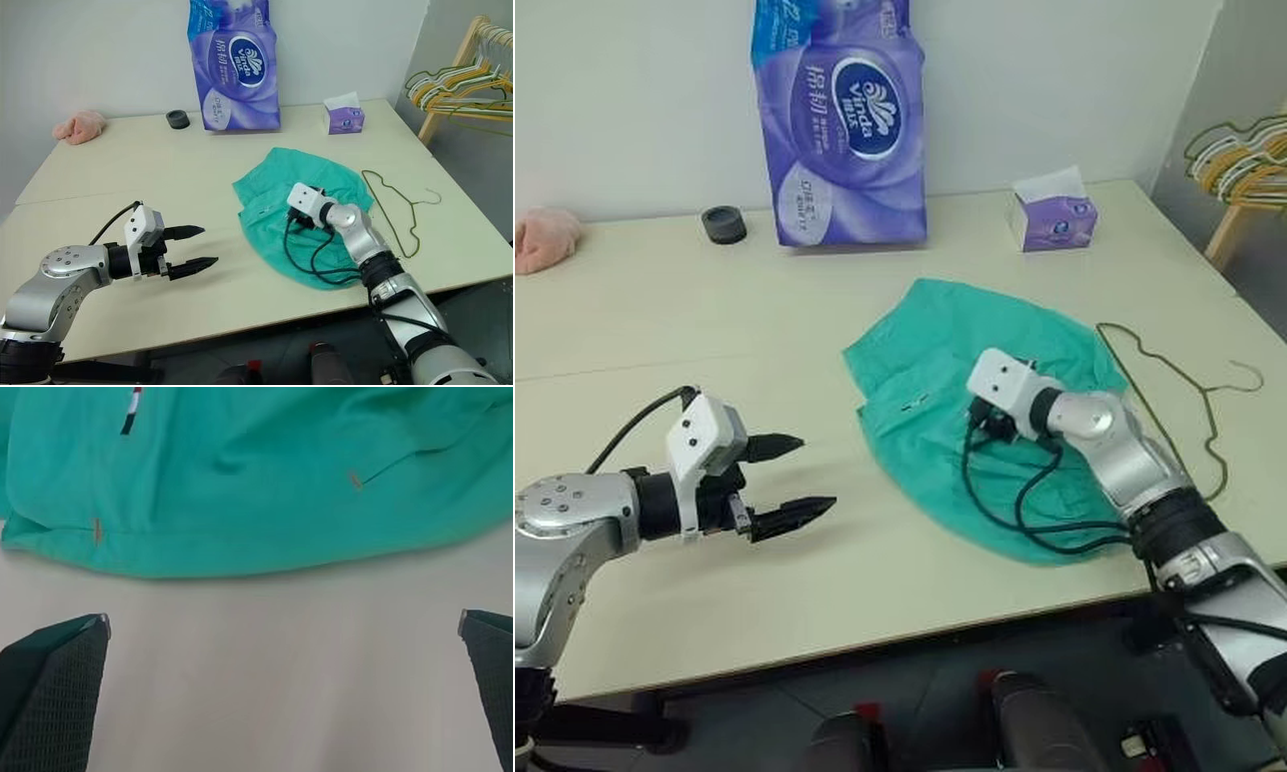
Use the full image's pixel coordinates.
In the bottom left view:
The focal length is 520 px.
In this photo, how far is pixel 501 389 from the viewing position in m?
0.235

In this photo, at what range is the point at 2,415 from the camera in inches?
8.99

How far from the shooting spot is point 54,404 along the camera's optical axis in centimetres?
21.5

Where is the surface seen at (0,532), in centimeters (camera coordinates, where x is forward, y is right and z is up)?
(20.3, -10.0, 1.8)

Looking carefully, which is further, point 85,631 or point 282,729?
point 282,729

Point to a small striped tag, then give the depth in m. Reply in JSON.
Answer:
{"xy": [133, 400], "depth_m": 0.215}

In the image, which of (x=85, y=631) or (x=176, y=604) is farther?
(x=176, y=604)

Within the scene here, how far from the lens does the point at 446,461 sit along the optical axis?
218 mm

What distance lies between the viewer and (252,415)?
8.38 inches

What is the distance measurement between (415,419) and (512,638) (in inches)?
6.39

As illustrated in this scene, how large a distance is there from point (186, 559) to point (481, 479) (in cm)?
12.3

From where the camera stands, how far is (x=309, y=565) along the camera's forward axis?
0.198 metres

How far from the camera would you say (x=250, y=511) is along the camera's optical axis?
205 millimetres

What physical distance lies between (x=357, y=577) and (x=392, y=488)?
40mm

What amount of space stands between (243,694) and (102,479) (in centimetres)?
9.8

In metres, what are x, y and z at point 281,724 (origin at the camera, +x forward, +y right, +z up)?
(0.170, 0.008, -0.048)

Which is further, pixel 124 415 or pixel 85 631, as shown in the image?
pixel 124 415

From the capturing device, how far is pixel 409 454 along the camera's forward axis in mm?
216
